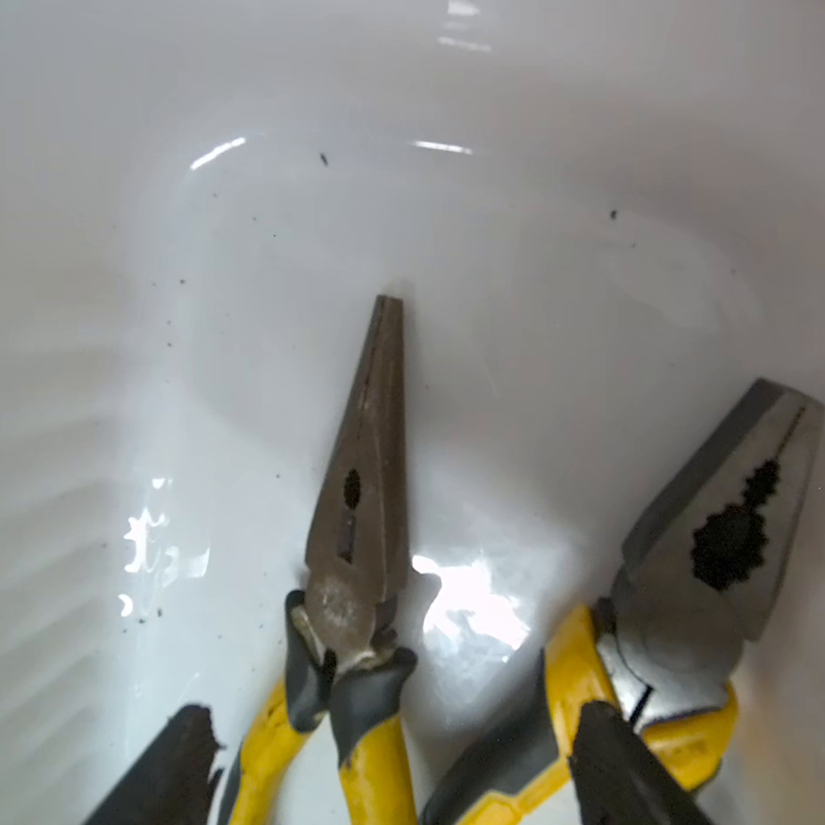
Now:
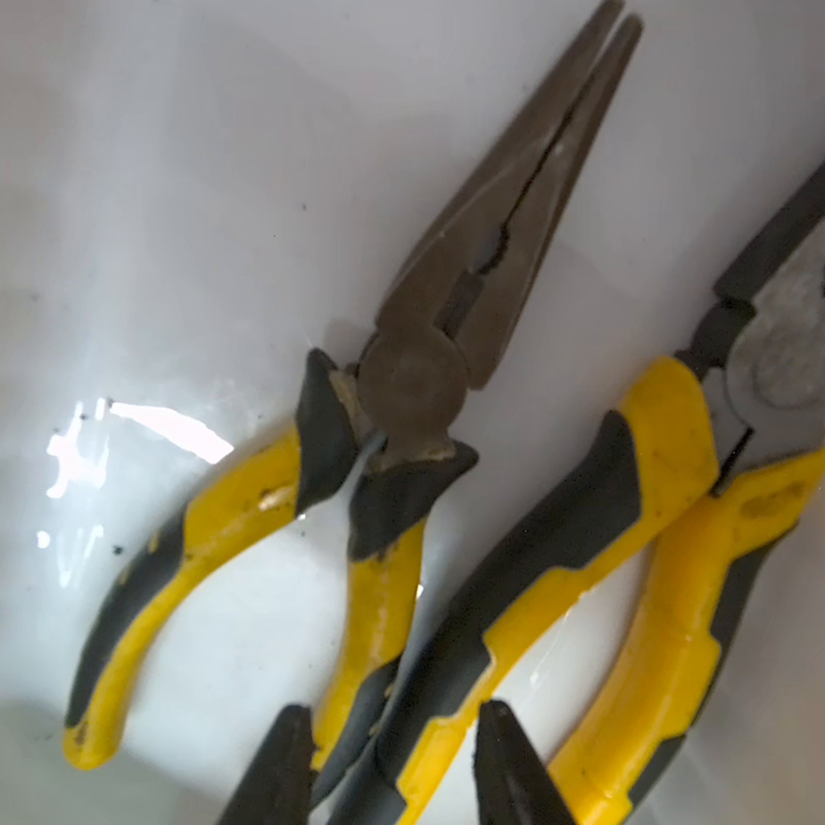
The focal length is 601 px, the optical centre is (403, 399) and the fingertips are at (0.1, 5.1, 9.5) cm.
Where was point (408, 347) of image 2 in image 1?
[327, 576]
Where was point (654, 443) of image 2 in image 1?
[562, 694]
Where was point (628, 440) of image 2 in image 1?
[543, 689]
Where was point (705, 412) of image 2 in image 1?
[602, 671]
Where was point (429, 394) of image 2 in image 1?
[350, 612]
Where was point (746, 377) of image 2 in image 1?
[637, 643]
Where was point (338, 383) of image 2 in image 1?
[296, 615]
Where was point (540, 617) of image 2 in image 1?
out of view
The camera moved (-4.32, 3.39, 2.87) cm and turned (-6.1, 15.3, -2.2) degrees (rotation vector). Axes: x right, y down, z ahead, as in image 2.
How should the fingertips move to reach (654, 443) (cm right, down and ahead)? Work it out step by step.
Match in image 1: (562, 694)
Lens distortion: small
Without the rotation = (562, 694) rotated by (6.1, -15.3, 2.2) degrees = (385, 613)
Shift in x = 385 - 654 = -269 px
Pixels from centre = 385 - 403 = -18 px
Depth = (focal length · move right - pixels from centre · move ahead) / shift = (601 · (-4.32) - (-18) · 2.87) / (-269) = (-2596.32 - (-51.66)) / (-269) = -2544.66 / (-269) = 9.5 cm
Right of the camera = (x - centre x) · depth / focal length = (654 - 403) · 9.5 / 601 = 4.0 cm
Down from the camera = (y - centre y) · depth / focal length = (443 - 399) · 9.5 / 601 = 0.7 cm
From the fingertips = (right, down, depth) - fingertips = (4.0, 0.7, 9.5) - (0.1, 5.1, 9.5) = (3.9, -4.4, 0.0) cm
If I closed now, would that point be between the fingertips? no
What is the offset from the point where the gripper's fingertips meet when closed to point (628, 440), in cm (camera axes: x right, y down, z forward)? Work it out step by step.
Match in image 1: (543, 689)
Lens distortion: small
Without the rotation = (543, 689) rotated by (6.1, -15.3, 2.2) degrees = (368, 610)
Shift in x = 368 - 628 = -260 px
Pixels from centre = 368 - 403 = -35 px
Depth = (focal length · move right - pixels from centre · move ahead) / shift = (601 · (-4.32) - (-35) · 2.87) / (-260) = (-2596.32 - (-100.45)) / (-260) = -2495.87 / (-260) = 9.6 cm
Right of the camera = (x - centre x) · depth / focal length = (628 - 403) · 9.6 / 601 = 3.6 cm
Down from the camera = (y - centre y) · depth / focal length = (440 - 399) · 9.6 / 601 = 0.7 cm
From the fingertips = (right, down, depth) - fingertips = (3.6, 0.7, 9.6) - (0.1, 5.1, 9.5) = (3.5, -4.4, 0.1) cm
If I closed now, would that point be between the fingertips? no
